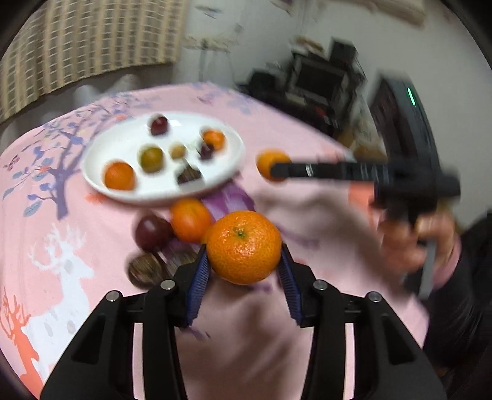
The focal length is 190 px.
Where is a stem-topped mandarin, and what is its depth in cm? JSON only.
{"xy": [244, 247], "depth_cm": 9.5}
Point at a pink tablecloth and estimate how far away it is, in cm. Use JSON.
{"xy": [101, 252], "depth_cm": 14.9}
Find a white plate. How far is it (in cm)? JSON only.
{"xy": [123, 145], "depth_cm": 27.6}
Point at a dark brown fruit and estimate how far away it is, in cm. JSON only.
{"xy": [144, 271], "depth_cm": 13.4}
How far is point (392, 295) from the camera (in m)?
0.160
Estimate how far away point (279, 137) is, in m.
0.388
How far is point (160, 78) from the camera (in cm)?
87.5
